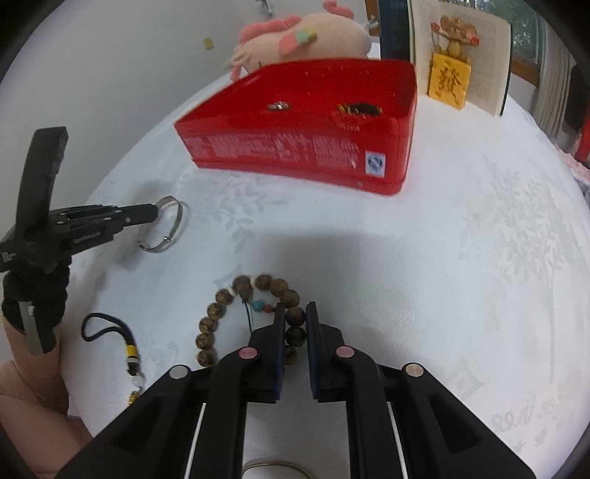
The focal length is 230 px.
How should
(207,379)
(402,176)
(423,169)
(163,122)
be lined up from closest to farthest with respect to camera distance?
(207,379), (402,176), (423,169), (163,122)

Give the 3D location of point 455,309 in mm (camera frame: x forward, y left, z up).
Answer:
(111, -99, -36)

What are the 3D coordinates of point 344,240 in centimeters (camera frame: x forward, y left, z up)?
(15.5, -3.5, 0.8)

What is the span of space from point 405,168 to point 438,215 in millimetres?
45

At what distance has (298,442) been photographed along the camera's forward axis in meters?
0.09

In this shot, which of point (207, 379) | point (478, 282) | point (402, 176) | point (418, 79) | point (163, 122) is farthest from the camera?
point (163, 122)

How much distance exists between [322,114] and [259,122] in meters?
0.06

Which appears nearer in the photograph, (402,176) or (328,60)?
(402,176)

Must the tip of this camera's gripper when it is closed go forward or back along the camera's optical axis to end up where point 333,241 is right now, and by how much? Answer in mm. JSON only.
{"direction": "forward", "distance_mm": 28}

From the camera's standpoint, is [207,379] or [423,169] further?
[423,169]

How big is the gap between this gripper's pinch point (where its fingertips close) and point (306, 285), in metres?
0.02

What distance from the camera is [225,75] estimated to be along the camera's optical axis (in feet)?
2.06

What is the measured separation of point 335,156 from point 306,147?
24 millimetres

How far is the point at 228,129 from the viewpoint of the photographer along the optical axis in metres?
0.18

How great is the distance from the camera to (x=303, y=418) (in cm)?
10.0

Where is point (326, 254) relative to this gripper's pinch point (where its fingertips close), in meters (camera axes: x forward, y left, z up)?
(0.023, -0.020, 0.035)

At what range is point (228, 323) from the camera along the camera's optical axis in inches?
5.52

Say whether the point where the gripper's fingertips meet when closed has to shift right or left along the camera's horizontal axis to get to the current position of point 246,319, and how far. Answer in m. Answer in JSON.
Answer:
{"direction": "left", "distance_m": 0.032}

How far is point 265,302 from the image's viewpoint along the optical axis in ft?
0.47

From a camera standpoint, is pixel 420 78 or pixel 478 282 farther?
pixel 420 78

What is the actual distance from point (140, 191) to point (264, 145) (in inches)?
8.84

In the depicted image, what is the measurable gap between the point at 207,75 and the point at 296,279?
57.37 inches

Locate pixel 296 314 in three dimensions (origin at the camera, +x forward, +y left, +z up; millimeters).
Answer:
(118, -1, -34)

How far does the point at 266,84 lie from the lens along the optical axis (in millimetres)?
316

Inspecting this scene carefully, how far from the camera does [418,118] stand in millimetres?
230

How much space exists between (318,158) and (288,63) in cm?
26.5

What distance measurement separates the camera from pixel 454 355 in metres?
0.10
